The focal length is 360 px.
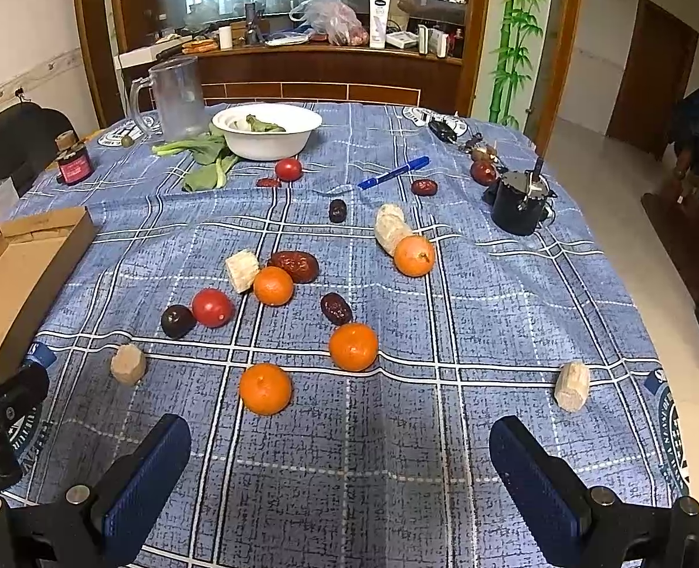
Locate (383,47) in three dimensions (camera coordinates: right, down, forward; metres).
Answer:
(0.098, -0.666, 0.849)

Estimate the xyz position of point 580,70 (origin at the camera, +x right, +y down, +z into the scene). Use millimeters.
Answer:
(2664, -2532, 2993)

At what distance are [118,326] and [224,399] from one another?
12.4 centimetres

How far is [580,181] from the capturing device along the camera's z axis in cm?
228.4

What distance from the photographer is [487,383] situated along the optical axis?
0.242 metres

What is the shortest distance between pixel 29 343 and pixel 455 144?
644 millimetres

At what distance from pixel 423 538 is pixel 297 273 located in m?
0.218

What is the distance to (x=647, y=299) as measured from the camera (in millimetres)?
1440

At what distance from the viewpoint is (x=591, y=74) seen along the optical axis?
9.717 feet

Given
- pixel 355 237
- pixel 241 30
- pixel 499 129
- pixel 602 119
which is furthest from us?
pixel 602 119

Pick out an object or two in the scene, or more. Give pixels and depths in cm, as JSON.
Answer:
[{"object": "big date", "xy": [294, 266], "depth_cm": 29.4}, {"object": "pale chunk", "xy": [241, 272], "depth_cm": 28.2}]

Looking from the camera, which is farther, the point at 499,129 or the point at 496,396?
the point at 499,129

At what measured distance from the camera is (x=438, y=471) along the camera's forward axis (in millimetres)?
196

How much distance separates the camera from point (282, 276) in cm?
28.0

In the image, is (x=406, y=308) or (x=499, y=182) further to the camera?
(x=499, y=182)

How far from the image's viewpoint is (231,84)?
37.96 inches

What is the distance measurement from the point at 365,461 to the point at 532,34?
118.8cm

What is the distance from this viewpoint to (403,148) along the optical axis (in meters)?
0.510
